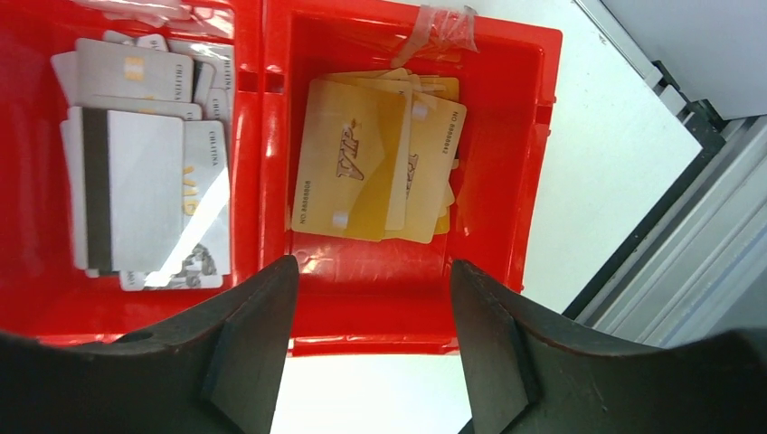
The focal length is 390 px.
Which way, up or down in the image, would the gold card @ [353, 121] have to slide to end up at the red tray @ [374, 298]?
(A) down (B) up
A

Horizontally, does moving the gripper right lead away from the gold card?
(A) No (B) Yes
B

